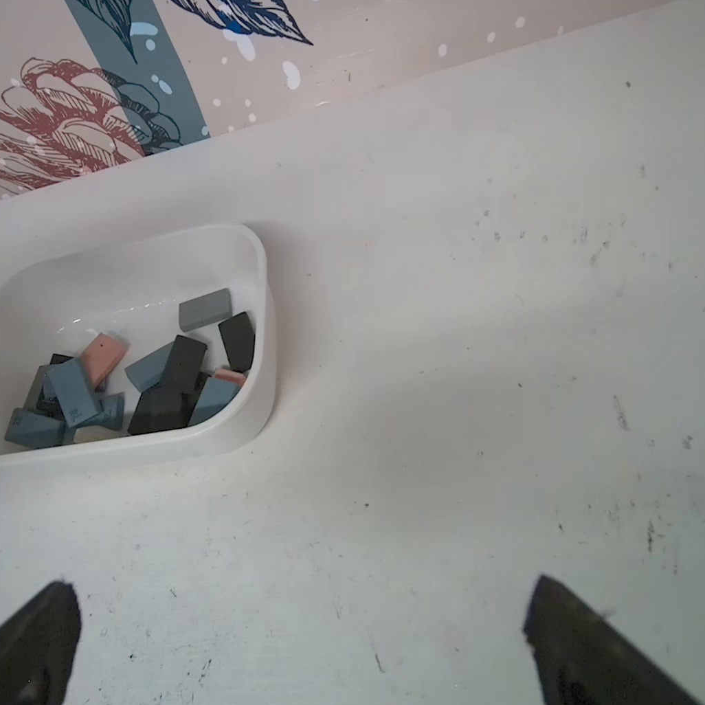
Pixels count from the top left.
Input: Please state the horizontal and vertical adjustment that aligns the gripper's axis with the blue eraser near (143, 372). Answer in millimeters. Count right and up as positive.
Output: (-123, -93)
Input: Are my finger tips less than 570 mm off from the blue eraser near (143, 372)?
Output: yep
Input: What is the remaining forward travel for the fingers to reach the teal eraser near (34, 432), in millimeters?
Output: 232
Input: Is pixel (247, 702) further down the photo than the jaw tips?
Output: yep
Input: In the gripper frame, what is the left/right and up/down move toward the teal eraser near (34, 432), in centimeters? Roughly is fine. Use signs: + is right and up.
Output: (-21, -13)
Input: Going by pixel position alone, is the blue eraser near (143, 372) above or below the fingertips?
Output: above
